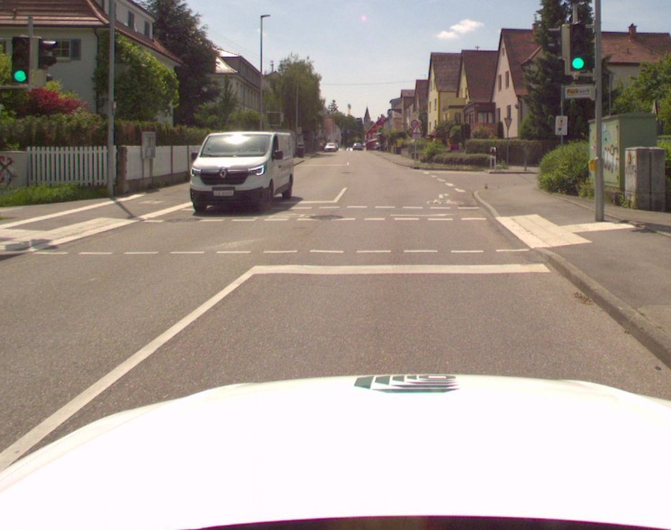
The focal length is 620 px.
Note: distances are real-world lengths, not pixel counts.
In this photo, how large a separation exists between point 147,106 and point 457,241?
2448 cm

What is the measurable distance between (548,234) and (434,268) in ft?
11.0

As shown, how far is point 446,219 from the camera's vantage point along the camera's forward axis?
13.2 metres

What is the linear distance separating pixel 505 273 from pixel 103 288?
4.72 metres

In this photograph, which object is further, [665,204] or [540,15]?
[540,15]

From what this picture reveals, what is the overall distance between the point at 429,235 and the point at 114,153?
37.6 feet

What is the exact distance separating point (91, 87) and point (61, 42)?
262 cm

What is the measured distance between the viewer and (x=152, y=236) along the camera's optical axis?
468 inches

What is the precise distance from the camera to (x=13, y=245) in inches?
433

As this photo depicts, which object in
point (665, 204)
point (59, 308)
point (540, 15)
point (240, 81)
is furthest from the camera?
point (240, 81)

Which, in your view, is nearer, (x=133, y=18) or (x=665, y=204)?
(x=665, y=204)

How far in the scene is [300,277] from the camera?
776cm

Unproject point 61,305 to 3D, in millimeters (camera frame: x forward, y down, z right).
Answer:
(6830, 356, -2747)

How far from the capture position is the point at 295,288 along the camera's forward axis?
6.95 m

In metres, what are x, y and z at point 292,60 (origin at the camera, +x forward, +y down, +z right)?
(71.51, -23.90, -5.00)

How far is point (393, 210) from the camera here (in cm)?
1508

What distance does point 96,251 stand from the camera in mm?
10528

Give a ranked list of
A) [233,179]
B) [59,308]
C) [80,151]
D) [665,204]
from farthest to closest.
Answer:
[80,151] > [233,179] > [665,204] > [59,308]

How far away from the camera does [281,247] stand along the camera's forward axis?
33.7 ft

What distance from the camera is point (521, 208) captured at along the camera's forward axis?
45.6 ft

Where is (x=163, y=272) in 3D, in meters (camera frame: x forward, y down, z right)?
(8.49, 0.04, -2.18)

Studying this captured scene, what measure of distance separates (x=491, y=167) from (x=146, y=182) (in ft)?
66.5

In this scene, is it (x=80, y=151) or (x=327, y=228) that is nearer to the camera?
(x=327, y=228)
